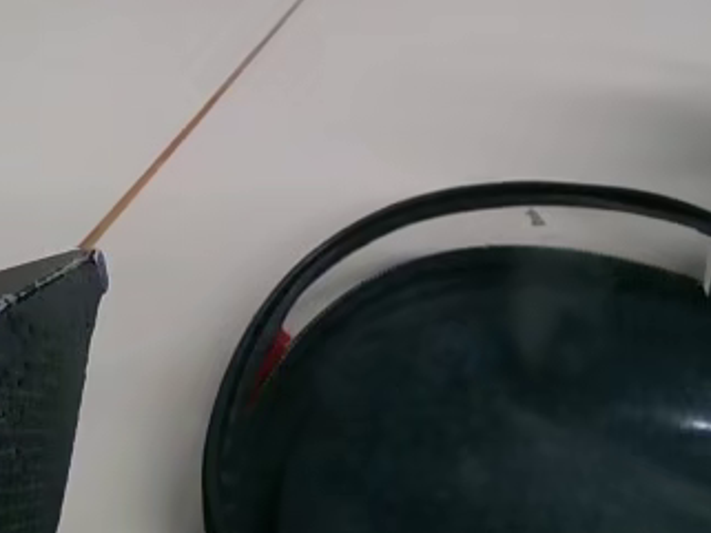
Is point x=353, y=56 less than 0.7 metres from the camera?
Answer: Yes
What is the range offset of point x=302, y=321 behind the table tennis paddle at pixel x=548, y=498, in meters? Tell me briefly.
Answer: Looks like 0.040 metres.
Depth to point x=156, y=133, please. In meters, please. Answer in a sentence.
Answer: I'd say 0.326 metres.
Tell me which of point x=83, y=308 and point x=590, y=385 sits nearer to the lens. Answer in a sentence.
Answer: Point x=83, y=308 is nearer the lens.
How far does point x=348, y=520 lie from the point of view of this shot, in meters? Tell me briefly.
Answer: Close to 0.203 metres.
